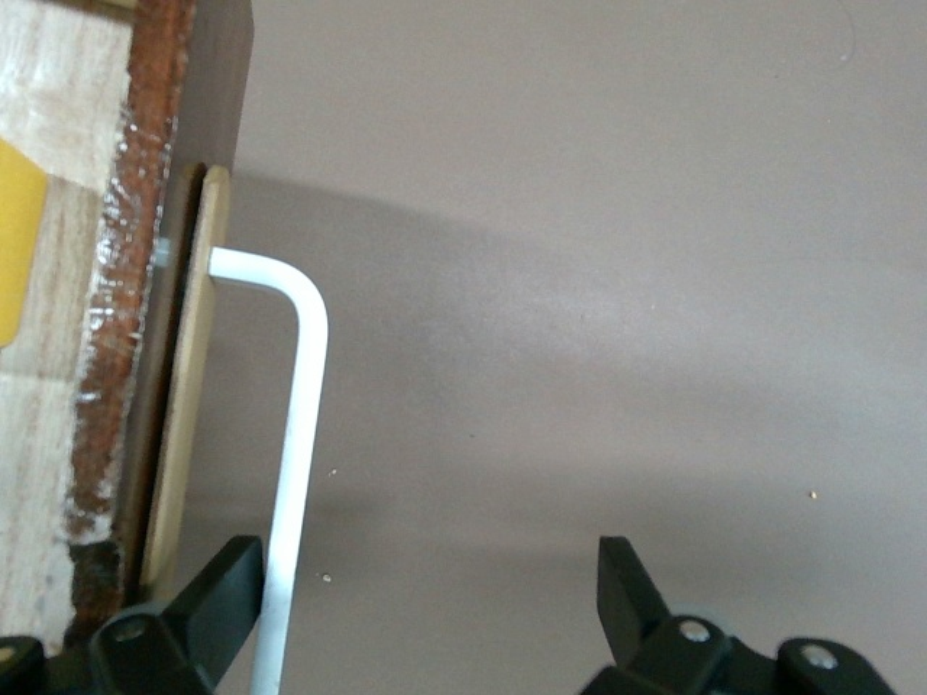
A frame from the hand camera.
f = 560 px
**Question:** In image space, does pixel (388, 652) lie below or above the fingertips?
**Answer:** Below.

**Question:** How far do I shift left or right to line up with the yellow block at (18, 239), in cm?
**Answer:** Left: 11.3 centimeters.

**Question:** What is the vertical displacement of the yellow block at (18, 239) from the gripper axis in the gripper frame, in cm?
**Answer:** Up: 9.4 centimeters.

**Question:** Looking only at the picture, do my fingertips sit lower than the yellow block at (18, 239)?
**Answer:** Yes.

